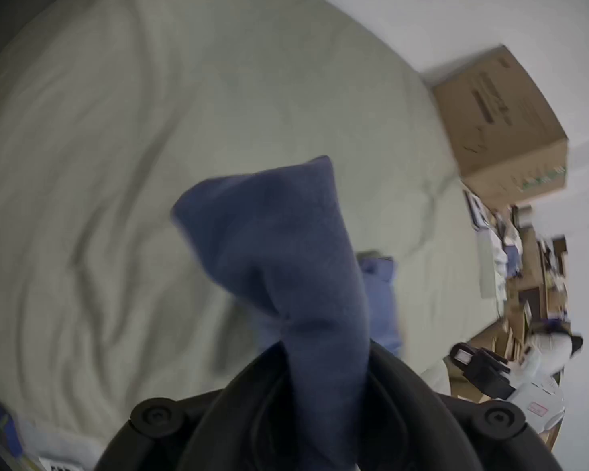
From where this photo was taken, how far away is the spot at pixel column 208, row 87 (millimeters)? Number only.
267

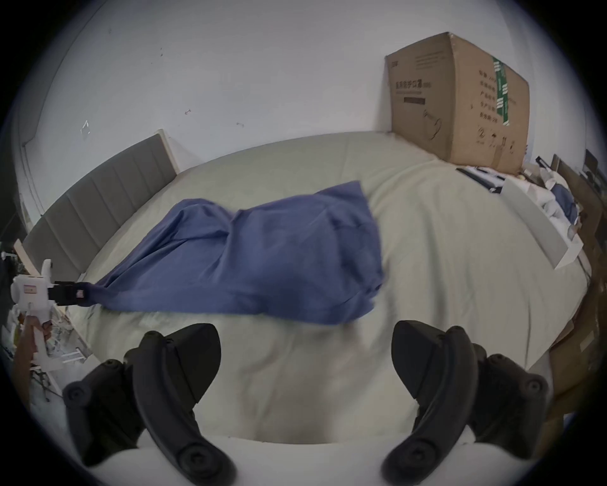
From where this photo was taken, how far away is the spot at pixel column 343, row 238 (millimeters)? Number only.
249

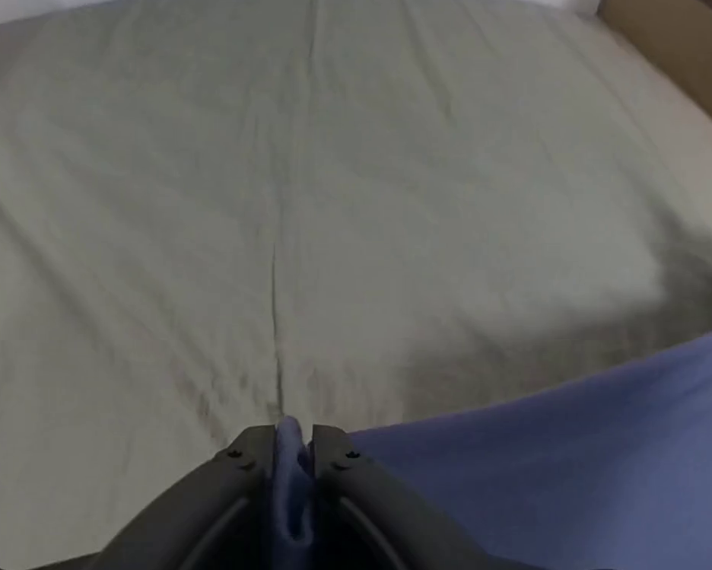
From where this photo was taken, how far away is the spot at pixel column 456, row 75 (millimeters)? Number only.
508

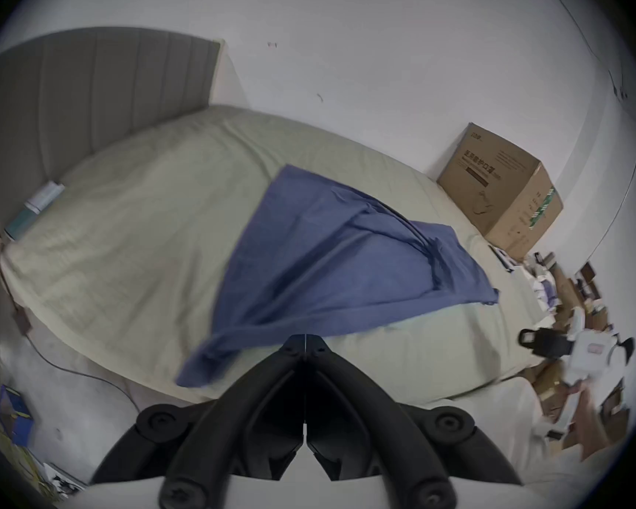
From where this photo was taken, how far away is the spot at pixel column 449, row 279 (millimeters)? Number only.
370

